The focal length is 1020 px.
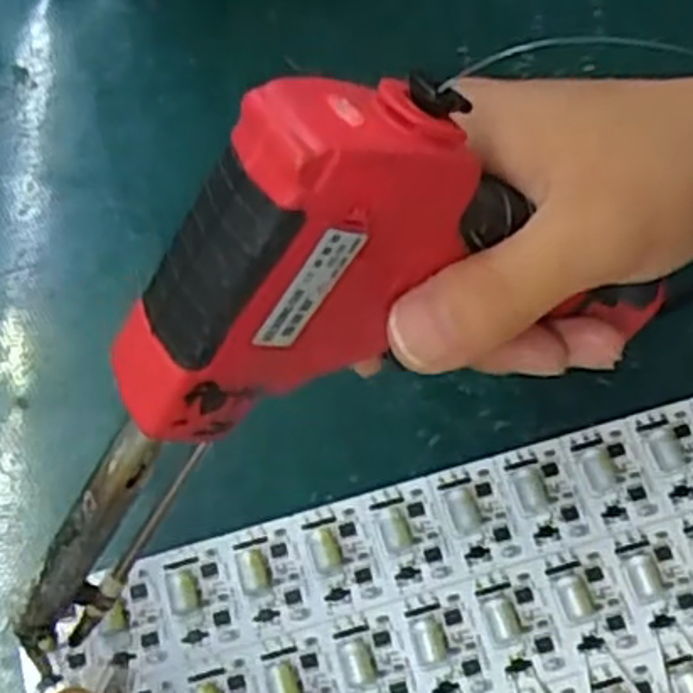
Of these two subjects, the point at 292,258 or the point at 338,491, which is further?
the point at 338,491

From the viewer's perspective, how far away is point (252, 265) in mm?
204

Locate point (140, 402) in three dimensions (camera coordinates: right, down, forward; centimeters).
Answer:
(-4.6, 1.2, 22.6)

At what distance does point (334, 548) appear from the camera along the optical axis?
31.6cm

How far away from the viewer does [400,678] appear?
0.30m

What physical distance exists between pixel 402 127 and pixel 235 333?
2.15 inches

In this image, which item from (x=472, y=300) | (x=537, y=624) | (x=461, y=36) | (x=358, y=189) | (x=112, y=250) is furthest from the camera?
(x=461, y=36)

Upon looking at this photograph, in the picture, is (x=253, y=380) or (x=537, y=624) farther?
(x=537, y=624)

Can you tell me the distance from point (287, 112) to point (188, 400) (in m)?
0.07

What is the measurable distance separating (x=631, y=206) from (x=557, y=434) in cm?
11.8

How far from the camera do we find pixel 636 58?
0.41m

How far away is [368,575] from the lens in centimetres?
31.6

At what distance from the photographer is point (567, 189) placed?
0.778ft

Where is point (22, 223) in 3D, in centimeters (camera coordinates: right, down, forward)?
(-11.9, -4.5, 37.1)

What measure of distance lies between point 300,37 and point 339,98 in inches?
8.56

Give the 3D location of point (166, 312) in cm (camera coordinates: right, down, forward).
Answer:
(-3.9, -0.7, 21.8)

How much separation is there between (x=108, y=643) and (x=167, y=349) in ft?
0.42

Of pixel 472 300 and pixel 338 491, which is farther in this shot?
pixel 338 491

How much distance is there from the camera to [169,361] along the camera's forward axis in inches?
8.62

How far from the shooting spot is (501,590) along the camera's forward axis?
0.31 metres

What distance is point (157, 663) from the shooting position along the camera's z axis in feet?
1.00

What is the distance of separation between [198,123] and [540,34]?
142 mm

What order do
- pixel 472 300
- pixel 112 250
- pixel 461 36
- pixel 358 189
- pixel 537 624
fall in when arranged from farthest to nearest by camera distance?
1. pixel 461 36
2. pixel 112 250
3. pixel 537 624
4. pixel 472 300
5. pixel 358 189
